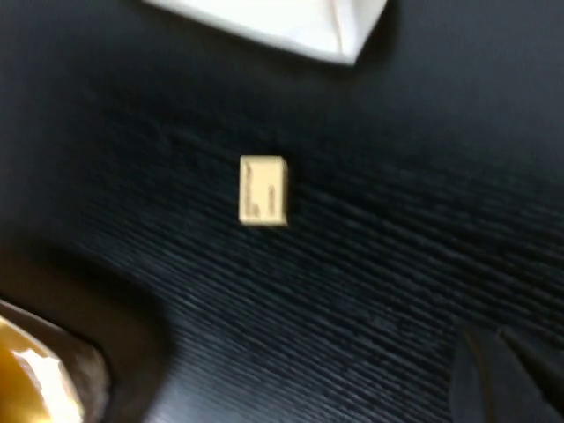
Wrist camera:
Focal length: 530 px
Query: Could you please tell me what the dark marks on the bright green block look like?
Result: The block is actually pale cream or tan rather than bright green, and its dark marks look like short lines.
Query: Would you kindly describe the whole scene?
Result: A small, pale block with a couple of dark marks sits on a dark surface with fine ridges. Part of a white object shows at the top edge, and a blurry dark object with a shiny yellow-orange area is at the lower left. Another dark shape is partly visible at the lower right.
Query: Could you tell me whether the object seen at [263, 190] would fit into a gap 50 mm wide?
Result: yes
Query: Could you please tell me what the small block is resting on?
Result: A dark, ribbed surface.
